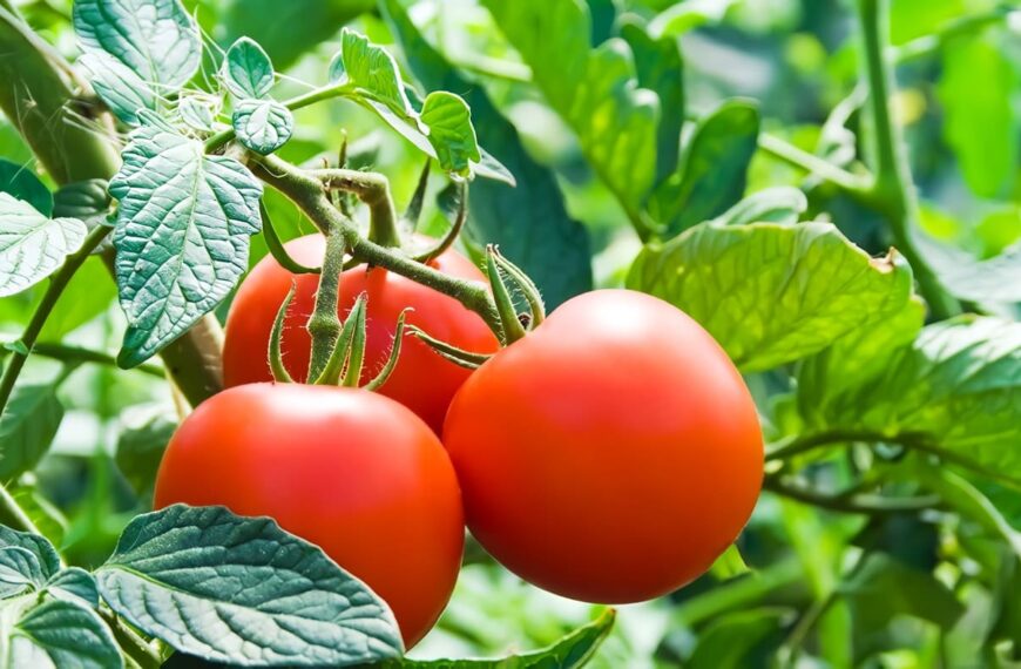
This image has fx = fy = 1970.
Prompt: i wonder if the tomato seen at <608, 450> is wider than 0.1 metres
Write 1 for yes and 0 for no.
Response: 0

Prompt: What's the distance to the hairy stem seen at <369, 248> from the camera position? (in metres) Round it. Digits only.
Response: 0.47

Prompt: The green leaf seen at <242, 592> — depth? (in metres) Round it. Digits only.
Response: 0.41

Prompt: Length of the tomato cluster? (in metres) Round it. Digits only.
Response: 0.13

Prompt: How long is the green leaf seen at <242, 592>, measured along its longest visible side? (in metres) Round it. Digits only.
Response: 0.06

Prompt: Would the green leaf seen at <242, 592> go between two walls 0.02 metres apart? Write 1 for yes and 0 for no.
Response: 0

